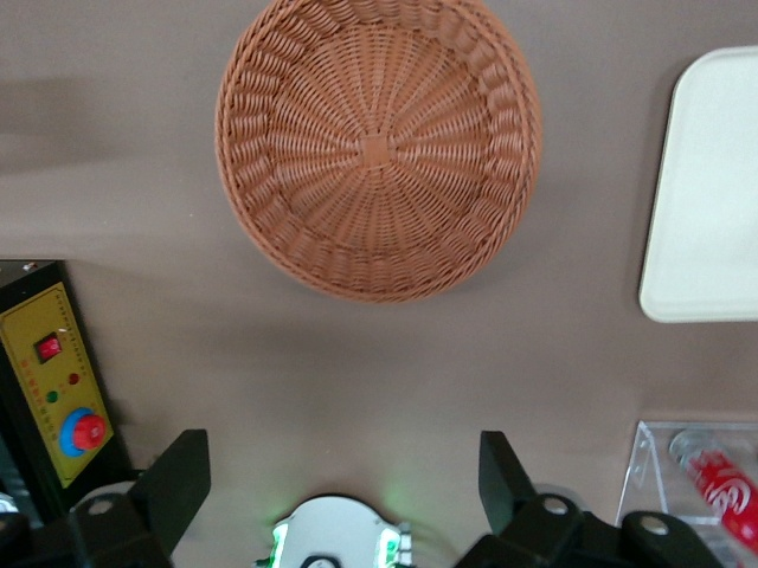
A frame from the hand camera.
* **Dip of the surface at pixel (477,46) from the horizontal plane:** 66 deg
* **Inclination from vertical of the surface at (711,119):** 89 deg
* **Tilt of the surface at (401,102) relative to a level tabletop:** 1 deg
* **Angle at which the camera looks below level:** 66 deg
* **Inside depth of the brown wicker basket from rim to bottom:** 4.5 cm
